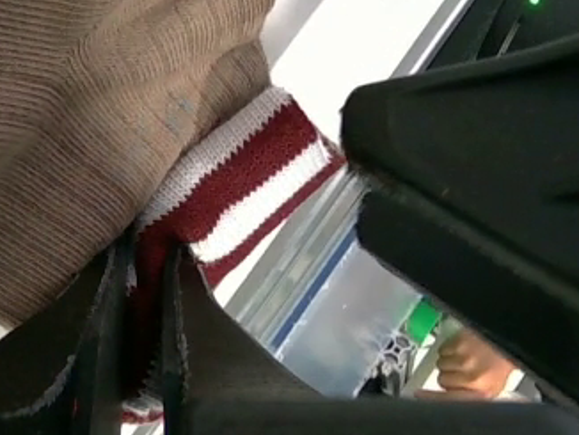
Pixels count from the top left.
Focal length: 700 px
How far from the camera would you say the spot at pixel (402, 375) is? No need to be exact.
About 845 mm.
What's the camera's distance to the spot at pixel (466, 89)? No need to be exact.
About 120 mm.
Which is farther from the spot the photo was taken from, the spot at pixel (293, 150) or the spot at pixel (386, 70)?
The spot at pixel (386, 70).
Measure the straight-line distance from the spot at pixel (157, 203) to the spot at pixel (221, 254). No need to be exact.
About 19 mm.
The spot at pixel (79, 245) vs the spot at pixel (221, 254): is the first one farther from the camera? True or false?
False.
